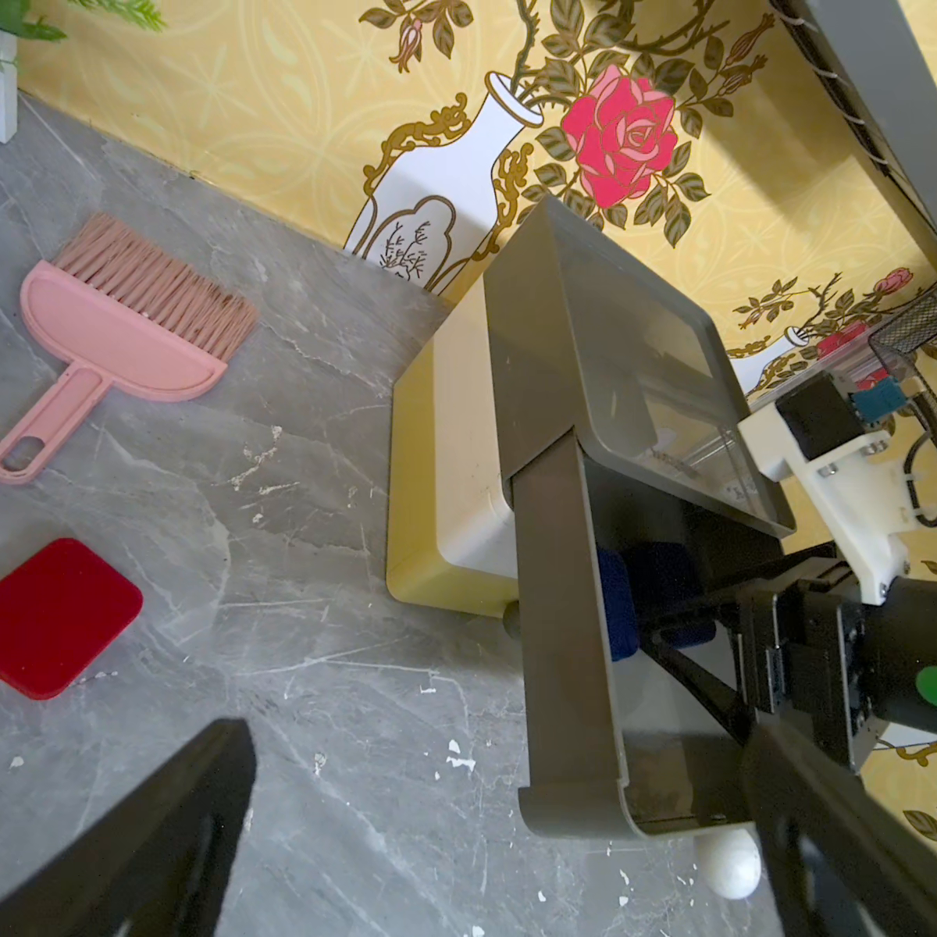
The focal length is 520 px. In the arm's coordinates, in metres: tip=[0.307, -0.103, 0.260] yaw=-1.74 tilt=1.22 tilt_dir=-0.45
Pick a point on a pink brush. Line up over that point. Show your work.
Pink brush: at (144, 326)
Where the gripper would land: (178, 834)
Error right in the image ≈ -0.113 m
Error up in the image ≈ 0.269 m
Image right, in the arm's axes = (cos(yaw), sin(yaw)) = (cos(-1.74), sin(-1.74)) = (-0.168, -0.986)
Image up, in the arm's axes = (-sin(yaw), cos(yaw)) = (0.986, -0.168)
Move = error right × image right + error up × image up = -0.113 × (-0.168, -0.986) + 0.269 × (0.986, -0.168) = (0.284, 0.066) m
Goal = tip + move = (0.307, -0.103) + (0.284, 0.066) = (0.591, -0.037) m
Distance to move = √(0.284² + 0.066²) = 0.292 m
Lined up before moving (within 0.02 m)? 0.292 ≥ 0.02, so no
